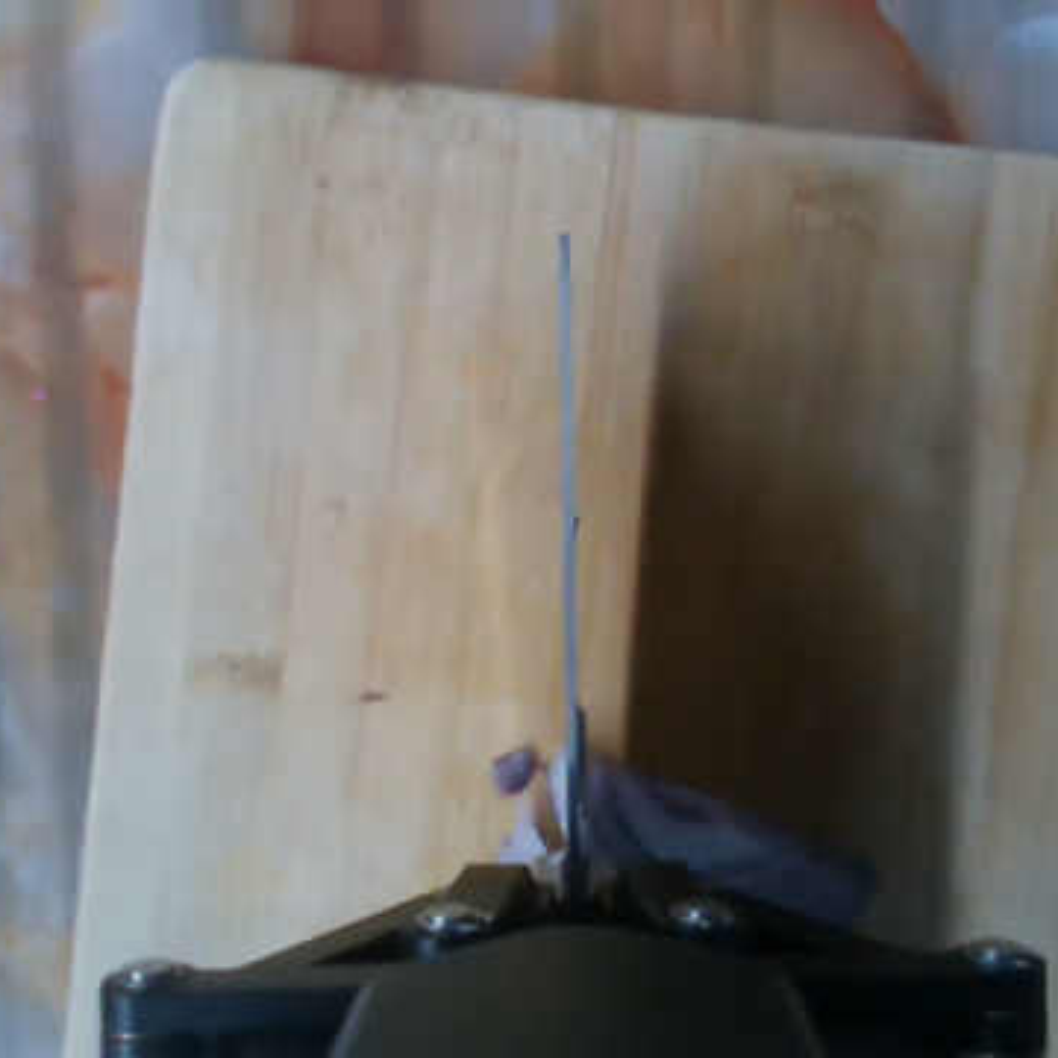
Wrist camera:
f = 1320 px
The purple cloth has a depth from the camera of 29 centimeters.
